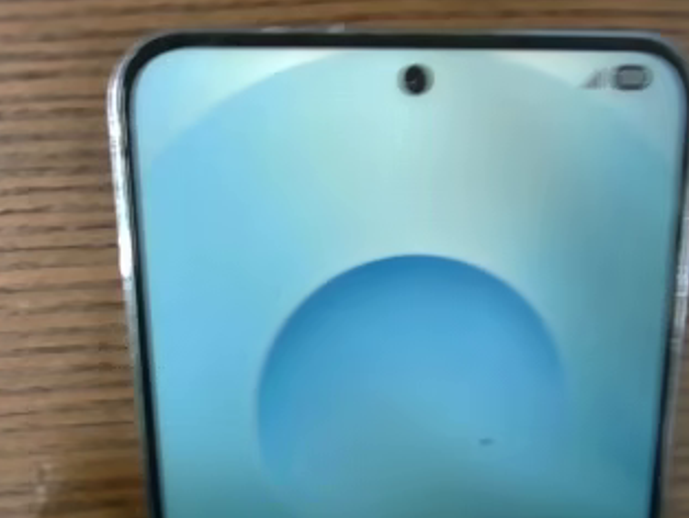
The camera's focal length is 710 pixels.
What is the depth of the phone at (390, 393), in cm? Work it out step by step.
Real size ≈ 7.1 cm
Edge pixels: (139, 393), (670, 393)
Size in pixels = 670 - 139 = 531 px
Distance from the camera = focal length · real size / size in pixels = 710 · 7.1 / 531 = 9.5 cm
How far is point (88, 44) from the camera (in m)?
0.088
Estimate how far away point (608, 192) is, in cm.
8.9
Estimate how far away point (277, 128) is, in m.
0.084
